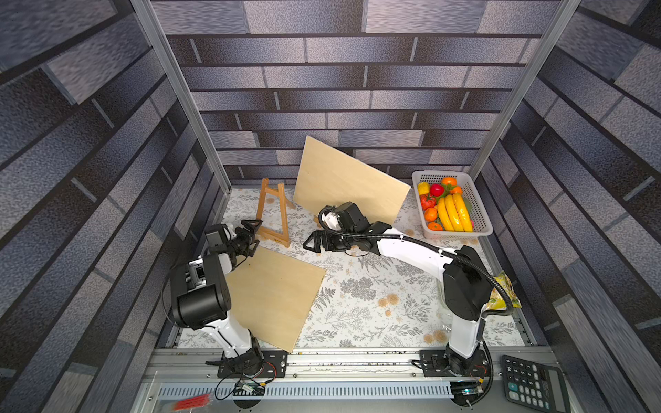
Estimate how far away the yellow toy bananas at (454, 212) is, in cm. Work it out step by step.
Real size ≈ 15.5 cm
Edges: (450, 194), (458, 231)
Size in pixels = √((458 − 450)² + (231 − 194)²) = 38 px
Focal length ≈ 250 px
Distance from the camera = focal length × real size / size in pixels = 250 × 15.5 / 38 = 102.0 cm
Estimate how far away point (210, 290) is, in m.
0.50
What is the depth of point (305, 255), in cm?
100.1
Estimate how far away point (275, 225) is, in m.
1.09
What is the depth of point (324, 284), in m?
0.93
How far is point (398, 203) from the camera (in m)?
0.83
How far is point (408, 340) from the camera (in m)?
0.80
